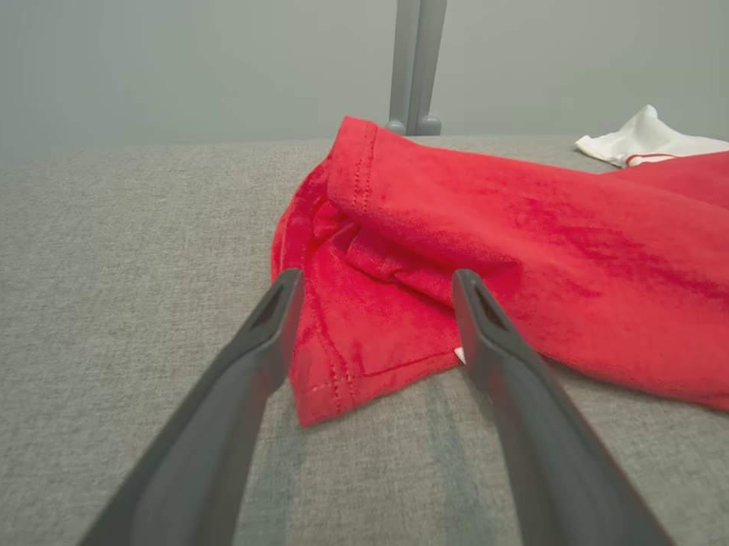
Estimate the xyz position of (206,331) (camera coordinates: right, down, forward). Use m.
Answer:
(-0.063, 0.024, 0.149)

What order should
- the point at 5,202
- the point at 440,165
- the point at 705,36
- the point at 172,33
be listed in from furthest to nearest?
the point at 705,36, the point at 172,33, the point at 5,202, the point at 440,165

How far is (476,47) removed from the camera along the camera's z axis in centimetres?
53.7

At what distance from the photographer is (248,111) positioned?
541mm

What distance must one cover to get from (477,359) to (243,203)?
0.557 ft

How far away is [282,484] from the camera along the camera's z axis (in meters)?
0.114

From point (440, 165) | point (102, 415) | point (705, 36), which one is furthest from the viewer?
point (705, 36)

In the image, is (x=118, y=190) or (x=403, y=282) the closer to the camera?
(x=403, y=282)

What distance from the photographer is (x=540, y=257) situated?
5.97 inches

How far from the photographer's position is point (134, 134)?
21.11 inches

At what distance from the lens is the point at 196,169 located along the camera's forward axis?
24.4cm

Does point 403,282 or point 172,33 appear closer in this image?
point 403,282

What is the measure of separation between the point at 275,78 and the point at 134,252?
0.426 meters

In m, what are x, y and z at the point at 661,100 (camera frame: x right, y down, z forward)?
(0.535, -0.311, 0.637)

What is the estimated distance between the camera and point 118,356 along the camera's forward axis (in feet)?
0.461

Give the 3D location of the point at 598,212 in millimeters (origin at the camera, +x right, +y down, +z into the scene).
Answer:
(106, -27, 165)

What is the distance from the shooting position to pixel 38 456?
116 millimetres

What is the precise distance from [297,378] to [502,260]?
0.090 m

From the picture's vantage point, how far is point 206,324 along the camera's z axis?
152mm

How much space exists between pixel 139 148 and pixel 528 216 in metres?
0.280

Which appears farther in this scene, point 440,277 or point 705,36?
point 705,36

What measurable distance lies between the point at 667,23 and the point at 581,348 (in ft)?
2.294

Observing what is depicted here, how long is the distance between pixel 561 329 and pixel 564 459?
0.310ft
